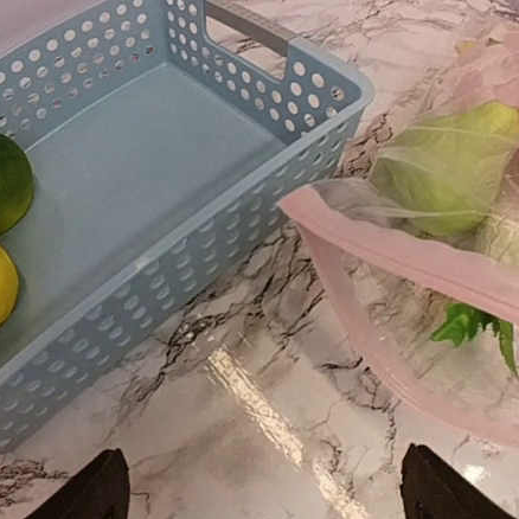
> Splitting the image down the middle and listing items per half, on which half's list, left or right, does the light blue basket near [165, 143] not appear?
Right.
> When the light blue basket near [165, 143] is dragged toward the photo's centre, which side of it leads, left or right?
Right.
